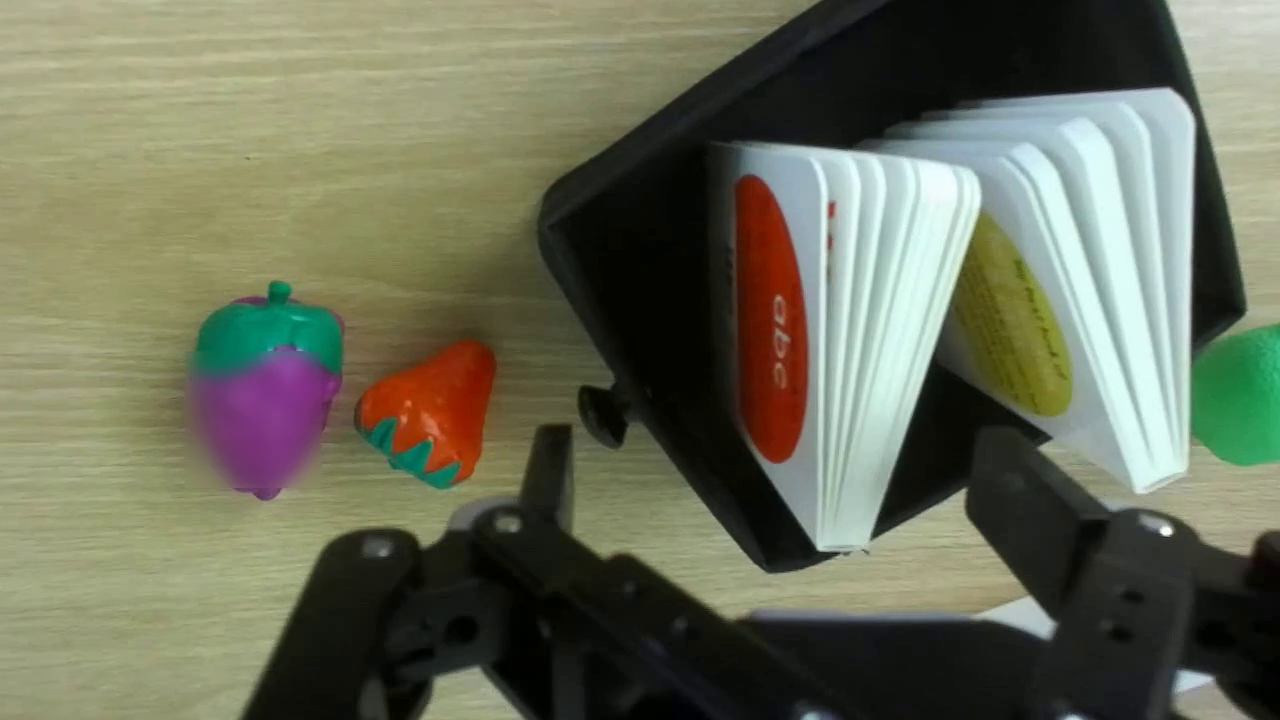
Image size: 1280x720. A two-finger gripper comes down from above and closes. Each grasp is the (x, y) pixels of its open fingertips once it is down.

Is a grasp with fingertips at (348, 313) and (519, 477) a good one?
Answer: No

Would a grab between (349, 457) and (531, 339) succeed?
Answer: Yes

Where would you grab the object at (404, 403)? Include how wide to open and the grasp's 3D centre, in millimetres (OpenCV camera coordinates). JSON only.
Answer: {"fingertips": [[405, 321], [458, 494]], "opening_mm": 69, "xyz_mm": [-74, 17, 263]}

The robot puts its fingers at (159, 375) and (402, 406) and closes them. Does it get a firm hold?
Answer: No

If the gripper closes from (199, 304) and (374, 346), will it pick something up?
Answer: Yes

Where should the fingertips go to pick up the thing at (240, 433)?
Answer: [[172, 387], [385, 334]]

